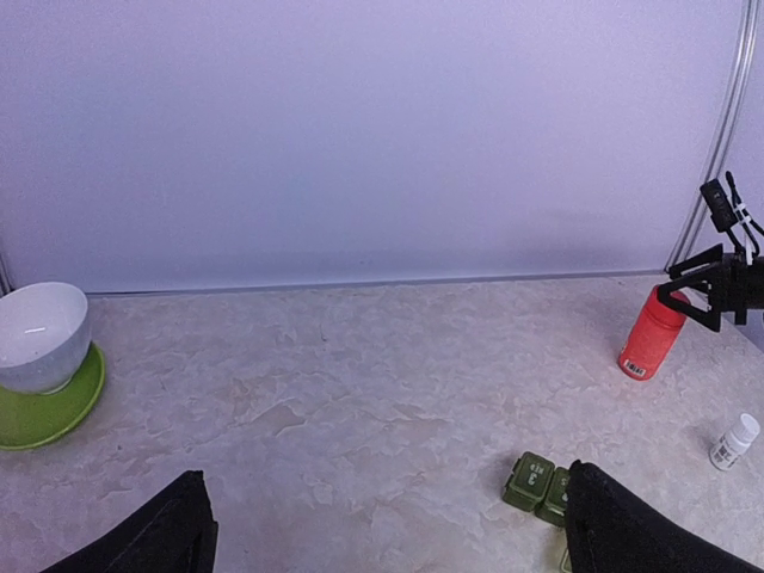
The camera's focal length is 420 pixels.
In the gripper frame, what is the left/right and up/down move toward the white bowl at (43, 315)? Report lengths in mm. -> Left: 323 millimetres and down: 73 millimetres.
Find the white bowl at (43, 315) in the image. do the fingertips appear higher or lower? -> Lower.
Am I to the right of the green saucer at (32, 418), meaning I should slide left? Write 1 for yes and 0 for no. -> 1
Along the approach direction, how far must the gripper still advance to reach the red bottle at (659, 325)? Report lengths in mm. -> 270 millimetres.
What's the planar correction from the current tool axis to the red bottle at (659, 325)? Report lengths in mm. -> Right: 301 millimetres and down: 122 millimetres.
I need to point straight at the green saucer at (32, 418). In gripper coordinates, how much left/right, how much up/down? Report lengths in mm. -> Left: 301 millimetres and down: 129 millimetres.
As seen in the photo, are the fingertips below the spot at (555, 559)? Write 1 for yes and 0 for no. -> 0.
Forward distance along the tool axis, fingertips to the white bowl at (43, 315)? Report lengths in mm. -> 205 millimetres.
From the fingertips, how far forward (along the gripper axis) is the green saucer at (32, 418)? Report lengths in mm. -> 124 millimetres.
